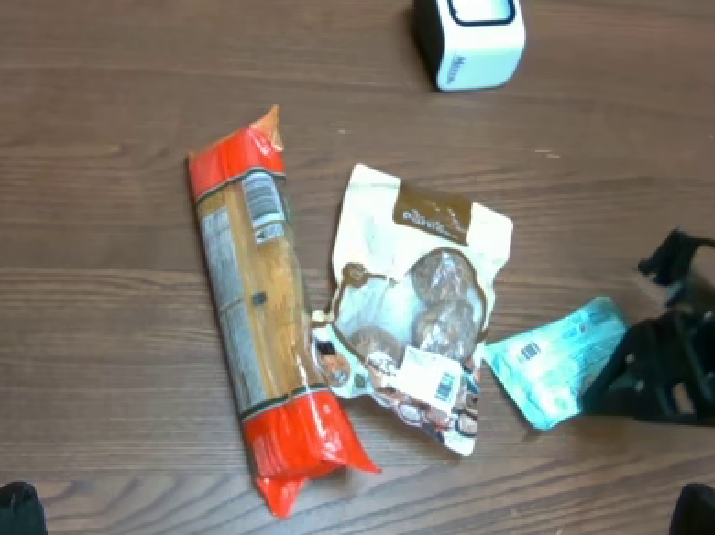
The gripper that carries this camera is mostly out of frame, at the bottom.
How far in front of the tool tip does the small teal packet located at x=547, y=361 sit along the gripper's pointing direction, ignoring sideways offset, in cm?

33.3

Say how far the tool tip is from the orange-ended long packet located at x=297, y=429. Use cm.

30.0

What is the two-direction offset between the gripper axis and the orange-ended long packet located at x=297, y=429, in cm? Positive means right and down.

-3.2, +17.2

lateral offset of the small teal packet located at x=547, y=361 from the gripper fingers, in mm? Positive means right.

+158

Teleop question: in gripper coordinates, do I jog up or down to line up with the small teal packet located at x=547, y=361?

down

